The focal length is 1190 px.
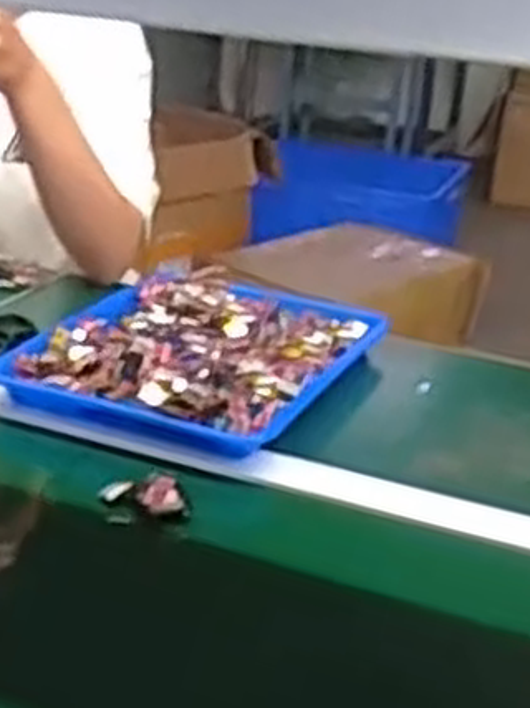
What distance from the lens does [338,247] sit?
264.7cm

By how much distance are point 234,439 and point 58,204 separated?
1.182 ft

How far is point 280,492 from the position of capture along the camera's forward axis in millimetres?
864

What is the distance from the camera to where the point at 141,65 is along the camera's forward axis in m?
1.245

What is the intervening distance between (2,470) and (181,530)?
0.451 metres

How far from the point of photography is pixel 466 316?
2.561 meters

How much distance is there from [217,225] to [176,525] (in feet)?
6.250

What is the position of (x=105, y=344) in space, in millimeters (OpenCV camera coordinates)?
(-130, -7, 971)

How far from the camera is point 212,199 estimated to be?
263.1 centimetres

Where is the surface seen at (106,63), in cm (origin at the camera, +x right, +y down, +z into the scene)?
(-16.2, -29.0, 124.7)

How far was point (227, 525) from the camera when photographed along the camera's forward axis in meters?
0.810

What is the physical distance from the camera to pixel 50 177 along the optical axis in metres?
1.095

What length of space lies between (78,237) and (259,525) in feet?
1.375

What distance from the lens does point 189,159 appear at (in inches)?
105.35

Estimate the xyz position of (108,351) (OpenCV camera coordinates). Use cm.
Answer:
(-12.6, -0.2, 96.2)

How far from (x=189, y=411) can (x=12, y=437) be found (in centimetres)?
36.3

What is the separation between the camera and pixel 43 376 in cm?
93.7
